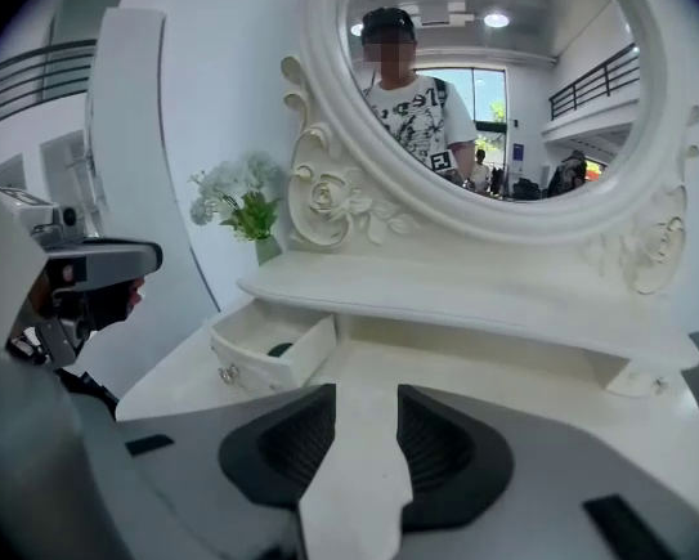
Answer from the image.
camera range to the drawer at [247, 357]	17.6 cm.
